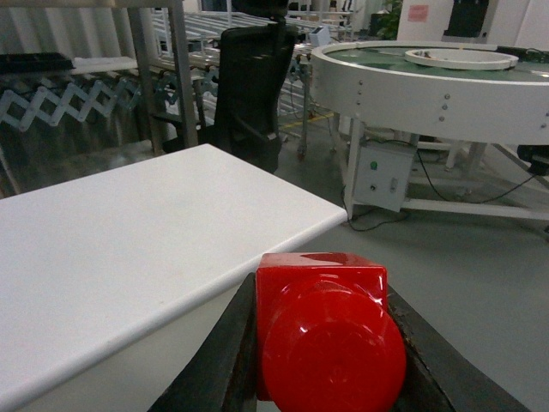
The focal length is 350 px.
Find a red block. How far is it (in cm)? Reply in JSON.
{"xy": [330, 347], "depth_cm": 6.4}
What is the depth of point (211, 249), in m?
0.547
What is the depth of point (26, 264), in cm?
51.2
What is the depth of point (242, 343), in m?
0.071
